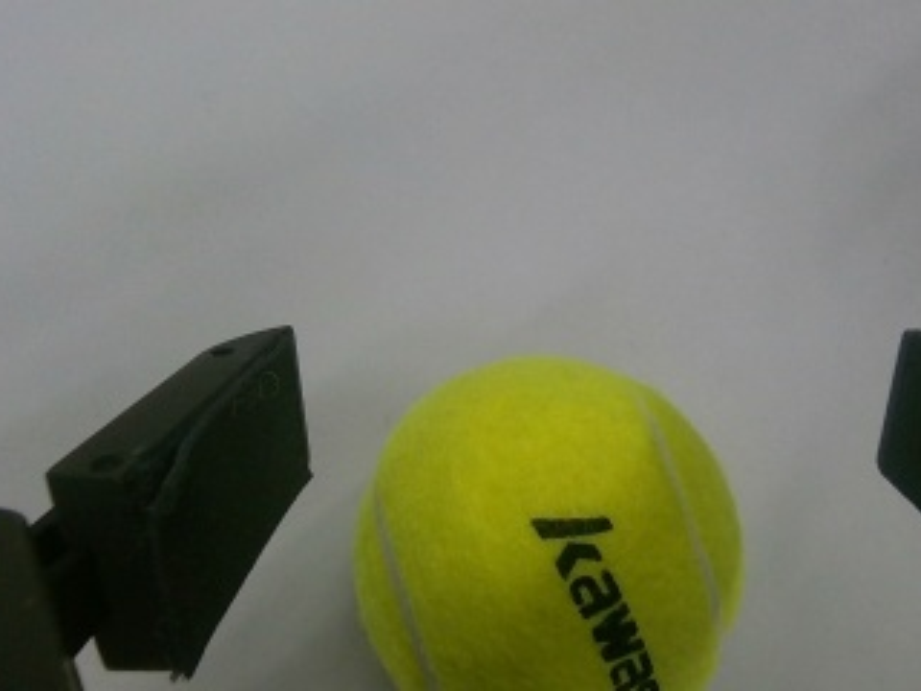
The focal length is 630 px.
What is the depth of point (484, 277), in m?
0.17
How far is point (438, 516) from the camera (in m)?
0.08
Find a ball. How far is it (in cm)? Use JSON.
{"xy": [551, 554], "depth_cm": 8.0}
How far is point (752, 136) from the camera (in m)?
0.22
